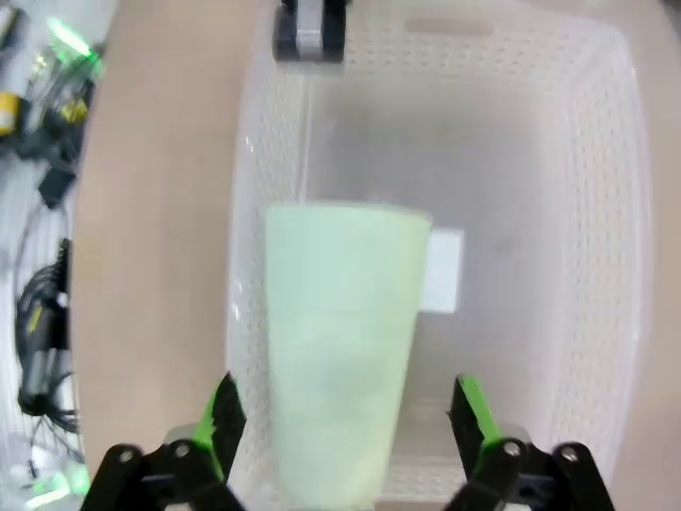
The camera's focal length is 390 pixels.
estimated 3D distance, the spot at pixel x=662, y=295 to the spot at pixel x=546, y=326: 4.3 in
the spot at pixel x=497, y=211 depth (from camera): 9.6 in
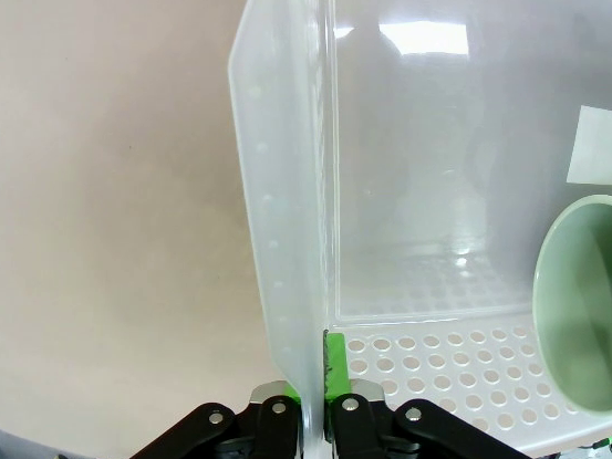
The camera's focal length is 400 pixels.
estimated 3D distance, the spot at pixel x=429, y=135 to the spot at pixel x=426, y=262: 2.5 in
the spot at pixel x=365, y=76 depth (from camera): 5.8 in
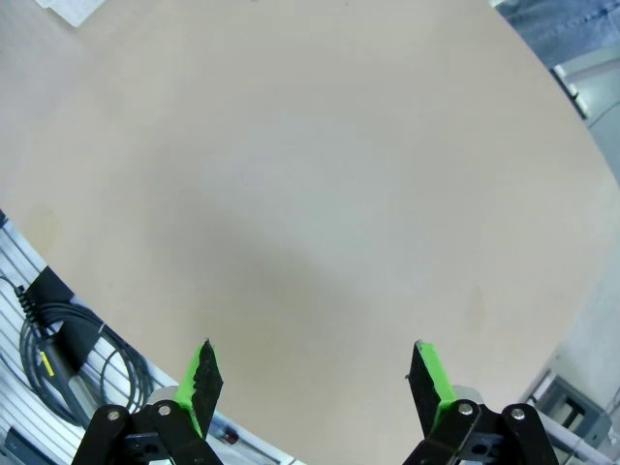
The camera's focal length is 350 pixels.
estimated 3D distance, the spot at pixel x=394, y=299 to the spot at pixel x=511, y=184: 7.8 in
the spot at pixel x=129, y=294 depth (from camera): 12.2 in
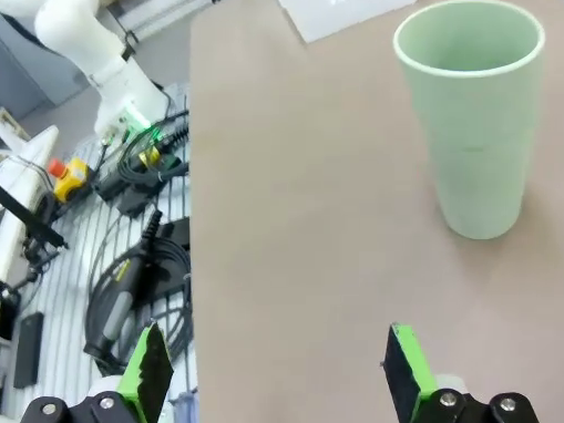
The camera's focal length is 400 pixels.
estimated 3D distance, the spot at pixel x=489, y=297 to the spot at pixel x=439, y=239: 2.5 in
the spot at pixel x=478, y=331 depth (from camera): 9.6 in
